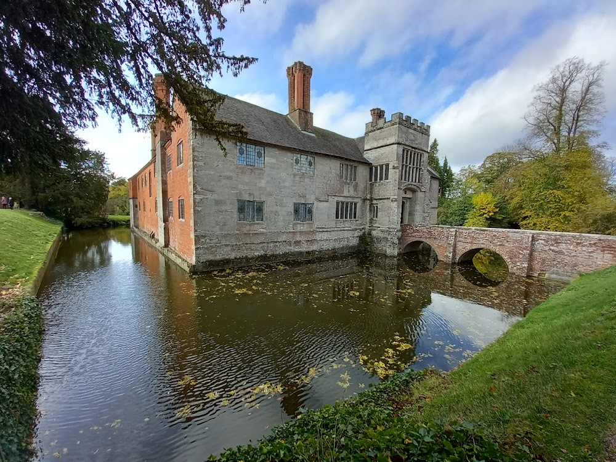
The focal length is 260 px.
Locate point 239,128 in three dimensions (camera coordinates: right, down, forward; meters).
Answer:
(-1.62, -2.42, 6.08)

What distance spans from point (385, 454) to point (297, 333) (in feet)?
18.4

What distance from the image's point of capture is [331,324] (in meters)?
8.18

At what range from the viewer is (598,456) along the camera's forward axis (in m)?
2.42

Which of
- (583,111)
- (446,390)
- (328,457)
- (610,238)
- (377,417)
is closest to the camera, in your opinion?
(328,457)

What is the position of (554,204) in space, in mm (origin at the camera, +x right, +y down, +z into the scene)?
(17703, -1923, 18531)

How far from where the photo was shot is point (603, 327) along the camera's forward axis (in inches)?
193

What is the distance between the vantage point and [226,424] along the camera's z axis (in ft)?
14.4

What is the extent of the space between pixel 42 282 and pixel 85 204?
28248 mm

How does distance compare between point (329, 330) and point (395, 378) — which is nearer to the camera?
point (395, 378)

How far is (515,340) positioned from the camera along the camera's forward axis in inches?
238

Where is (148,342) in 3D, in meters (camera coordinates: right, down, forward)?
(-4.21, 2.95, 6.82)

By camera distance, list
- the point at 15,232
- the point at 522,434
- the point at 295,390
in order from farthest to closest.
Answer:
the point at 15,232 > the point at 295,390 > the point at 522,434

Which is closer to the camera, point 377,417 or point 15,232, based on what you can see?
point 377,417

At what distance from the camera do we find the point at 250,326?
311 inches

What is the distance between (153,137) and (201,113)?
22.1 m

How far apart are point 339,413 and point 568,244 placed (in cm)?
1636

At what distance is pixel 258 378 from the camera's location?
18.2 ft

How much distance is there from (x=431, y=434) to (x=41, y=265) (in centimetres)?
1595

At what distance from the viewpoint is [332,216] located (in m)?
20.1

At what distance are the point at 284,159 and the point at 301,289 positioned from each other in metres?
9.21

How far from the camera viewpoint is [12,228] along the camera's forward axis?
51.9 ft

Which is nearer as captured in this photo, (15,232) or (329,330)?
(329,330)
